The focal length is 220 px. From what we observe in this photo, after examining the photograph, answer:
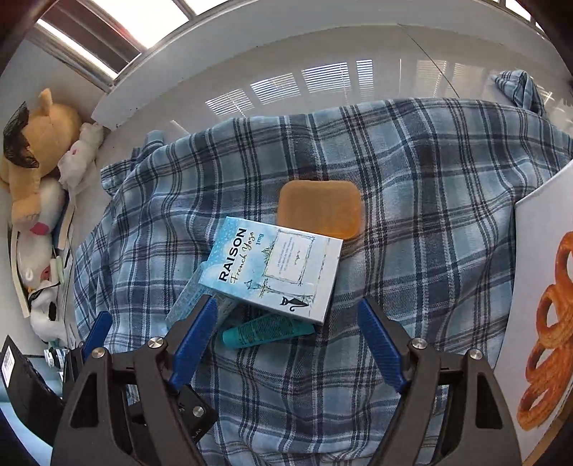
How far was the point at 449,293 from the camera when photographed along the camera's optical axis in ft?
0.380

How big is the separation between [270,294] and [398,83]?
24.2 cm

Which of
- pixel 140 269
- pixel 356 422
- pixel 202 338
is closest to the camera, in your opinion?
pixel 202 338

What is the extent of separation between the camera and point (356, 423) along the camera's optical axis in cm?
12.3

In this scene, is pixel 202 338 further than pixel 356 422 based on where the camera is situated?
No

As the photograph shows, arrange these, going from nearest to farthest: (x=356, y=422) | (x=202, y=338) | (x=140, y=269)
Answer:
(x=202, y=338) → (x=356, y=422) → (x=140, y=269)

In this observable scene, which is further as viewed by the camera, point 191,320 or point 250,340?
point 250,340

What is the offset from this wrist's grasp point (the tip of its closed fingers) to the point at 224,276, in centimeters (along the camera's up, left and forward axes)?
(1.2, 4.1, 1.0)

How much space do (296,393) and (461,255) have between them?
0.160 meters

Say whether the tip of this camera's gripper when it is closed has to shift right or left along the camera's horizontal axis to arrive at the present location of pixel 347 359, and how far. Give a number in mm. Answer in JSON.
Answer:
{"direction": "right", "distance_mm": 44}

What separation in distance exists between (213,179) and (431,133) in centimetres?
20.6

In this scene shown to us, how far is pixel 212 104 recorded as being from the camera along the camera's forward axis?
0.251m

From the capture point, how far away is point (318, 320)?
4.71 inches

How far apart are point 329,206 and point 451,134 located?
0.130 meters

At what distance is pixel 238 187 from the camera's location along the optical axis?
0.198 meters

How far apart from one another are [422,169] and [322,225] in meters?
0.089

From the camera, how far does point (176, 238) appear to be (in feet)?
0.696

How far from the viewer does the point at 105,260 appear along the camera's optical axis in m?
0.229

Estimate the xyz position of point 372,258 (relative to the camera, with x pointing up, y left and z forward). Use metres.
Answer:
(-0.013, -0.058, 0.139)

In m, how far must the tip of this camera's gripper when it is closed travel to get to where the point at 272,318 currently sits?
0.033

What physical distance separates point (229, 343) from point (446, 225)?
190 mm

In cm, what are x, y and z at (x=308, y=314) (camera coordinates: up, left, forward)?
(-4.3, -1.3, 12.2)

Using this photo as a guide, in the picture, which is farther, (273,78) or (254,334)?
(273,78)

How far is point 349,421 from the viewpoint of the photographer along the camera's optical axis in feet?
0.408

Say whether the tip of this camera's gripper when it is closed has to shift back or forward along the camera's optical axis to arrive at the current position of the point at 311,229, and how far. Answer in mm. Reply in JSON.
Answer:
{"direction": "forward", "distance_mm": 22}

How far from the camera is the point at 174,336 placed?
7.2 cm

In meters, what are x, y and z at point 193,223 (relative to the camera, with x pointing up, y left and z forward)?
(0.015, 0.085, 0.191)
